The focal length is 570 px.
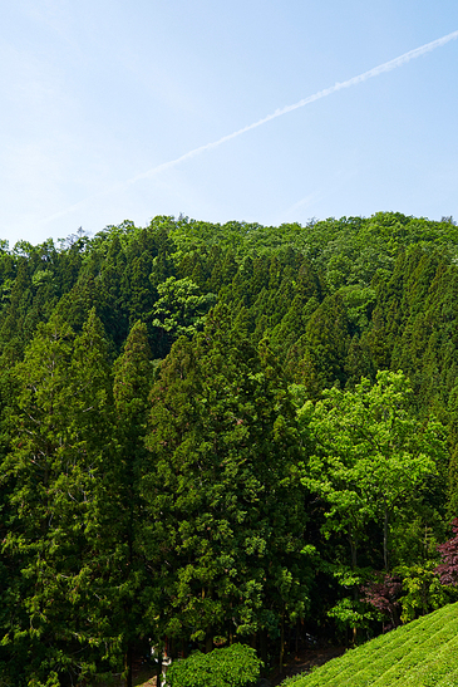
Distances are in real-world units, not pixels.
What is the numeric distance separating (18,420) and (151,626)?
8986 mm

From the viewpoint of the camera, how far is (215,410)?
2502 cm

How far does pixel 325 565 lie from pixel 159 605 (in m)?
9.09

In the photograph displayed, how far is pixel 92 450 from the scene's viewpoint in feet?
66.2

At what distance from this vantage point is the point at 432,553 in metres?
26.9

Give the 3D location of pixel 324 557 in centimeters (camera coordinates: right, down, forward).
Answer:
(492, 1106, 2931)

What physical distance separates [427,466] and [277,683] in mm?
11405

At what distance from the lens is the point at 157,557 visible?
21060 millimetres

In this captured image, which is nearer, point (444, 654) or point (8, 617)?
point (444, 654)

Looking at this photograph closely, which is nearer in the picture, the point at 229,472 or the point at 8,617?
the point at 8,617

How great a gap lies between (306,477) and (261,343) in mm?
7853

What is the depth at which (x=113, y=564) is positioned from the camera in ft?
65.1

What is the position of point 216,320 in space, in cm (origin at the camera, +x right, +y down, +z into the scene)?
(-70, -120, 3128)

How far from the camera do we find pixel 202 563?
21.3 m

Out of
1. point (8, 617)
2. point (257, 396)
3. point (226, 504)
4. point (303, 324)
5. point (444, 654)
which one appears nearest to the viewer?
point (444, 654)

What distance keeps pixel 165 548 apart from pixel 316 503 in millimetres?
11921

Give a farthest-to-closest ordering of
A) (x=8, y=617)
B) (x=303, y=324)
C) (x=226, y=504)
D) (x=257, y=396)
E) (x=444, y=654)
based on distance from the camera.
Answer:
(x=303, y=324) → (x=257, y=396) → (x=226, y=504) → (x=8, y=617) → (x=444, y=654)

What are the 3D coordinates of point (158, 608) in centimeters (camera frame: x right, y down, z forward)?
(-258, 973, 2046)

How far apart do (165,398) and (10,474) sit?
24.9 ft

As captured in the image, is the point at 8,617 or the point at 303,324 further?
the point at 303,324

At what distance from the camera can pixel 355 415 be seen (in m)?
27.1

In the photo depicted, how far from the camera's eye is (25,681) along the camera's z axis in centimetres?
1768

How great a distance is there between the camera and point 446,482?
38334 millimetres
